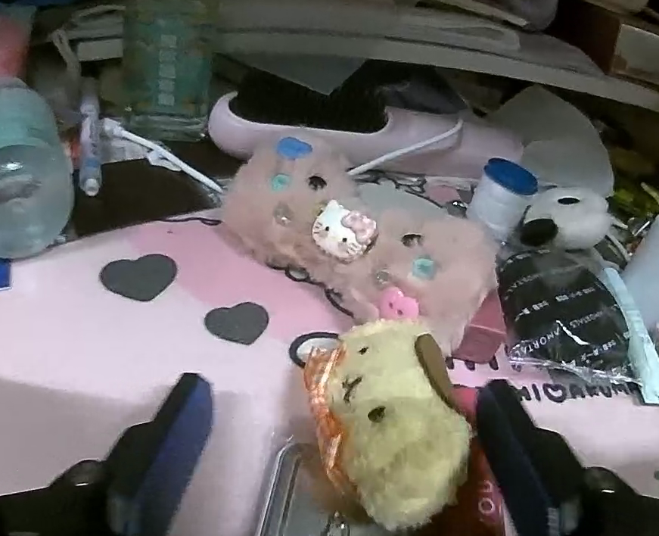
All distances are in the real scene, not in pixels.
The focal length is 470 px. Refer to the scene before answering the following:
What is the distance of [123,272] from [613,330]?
197 mm

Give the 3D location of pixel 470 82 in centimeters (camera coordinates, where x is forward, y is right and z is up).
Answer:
(34.0, 11.2, 14.8)

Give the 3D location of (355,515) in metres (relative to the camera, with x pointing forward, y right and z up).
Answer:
(0.108, 0.007, -0.064)

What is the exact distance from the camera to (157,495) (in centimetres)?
7.7

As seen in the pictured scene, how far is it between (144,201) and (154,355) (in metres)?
0.087

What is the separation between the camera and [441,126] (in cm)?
26.0

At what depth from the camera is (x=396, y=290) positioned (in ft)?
0.485

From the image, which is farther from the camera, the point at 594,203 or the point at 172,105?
the point at 172,105

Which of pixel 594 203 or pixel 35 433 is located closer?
pixel 35 433

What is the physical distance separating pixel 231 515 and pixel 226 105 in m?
0.195

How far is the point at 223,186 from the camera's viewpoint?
0.217 m

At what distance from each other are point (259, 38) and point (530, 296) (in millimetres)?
198

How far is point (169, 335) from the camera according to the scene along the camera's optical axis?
147 millimetres

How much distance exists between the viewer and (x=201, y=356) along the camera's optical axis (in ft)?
0.472

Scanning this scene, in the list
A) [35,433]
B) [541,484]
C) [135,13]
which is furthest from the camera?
[135,13]

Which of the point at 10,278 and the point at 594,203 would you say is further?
the point at 594,203

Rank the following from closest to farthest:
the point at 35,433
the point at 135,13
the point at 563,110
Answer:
the point at 35,433, the point at 135,13, the point at 563,110

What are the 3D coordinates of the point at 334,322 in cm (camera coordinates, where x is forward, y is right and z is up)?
(16.8, 0.2, -2.0)

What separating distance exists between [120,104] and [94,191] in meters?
0.076

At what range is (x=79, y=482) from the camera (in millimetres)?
70

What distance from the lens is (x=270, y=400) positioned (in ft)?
0.449

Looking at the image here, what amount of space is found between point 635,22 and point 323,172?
301mm

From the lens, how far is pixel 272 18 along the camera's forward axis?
0.240m
